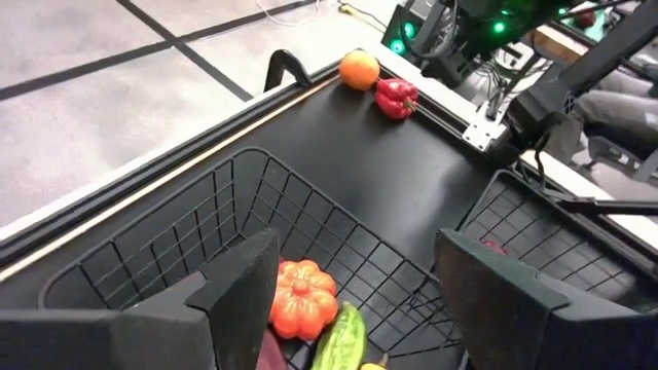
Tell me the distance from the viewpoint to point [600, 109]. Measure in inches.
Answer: 67.1 inches.
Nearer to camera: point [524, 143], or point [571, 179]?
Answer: Point [524, 143].
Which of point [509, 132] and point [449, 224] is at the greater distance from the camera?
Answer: Point [509, 132].
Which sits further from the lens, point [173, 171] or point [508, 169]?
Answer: Point [508, 169].
